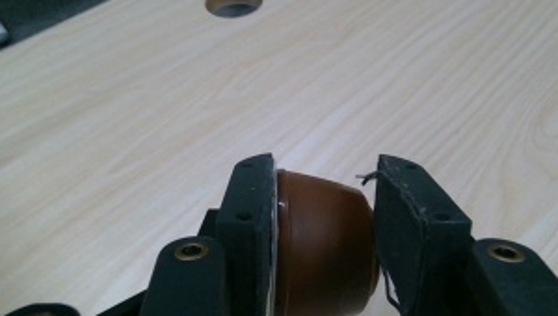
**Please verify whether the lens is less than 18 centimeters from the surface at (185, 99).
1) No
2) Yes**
1

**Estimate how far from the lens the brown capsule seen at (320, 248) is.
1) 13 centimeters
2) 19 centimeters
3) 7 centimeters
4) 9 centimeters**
4

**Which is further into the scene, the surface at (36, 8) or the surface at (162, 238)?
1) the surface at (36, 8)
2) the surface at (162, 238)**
1

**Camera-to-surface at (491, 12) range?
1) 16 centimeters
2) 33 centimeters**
2

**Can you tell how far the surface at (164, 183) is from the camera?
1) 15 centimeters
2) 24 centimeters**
2

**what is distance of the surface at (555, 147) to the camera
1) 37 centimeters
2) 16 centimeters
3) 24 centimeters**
3

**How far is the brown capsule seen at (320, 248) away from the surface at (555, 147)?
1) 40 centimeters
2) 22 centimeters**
2

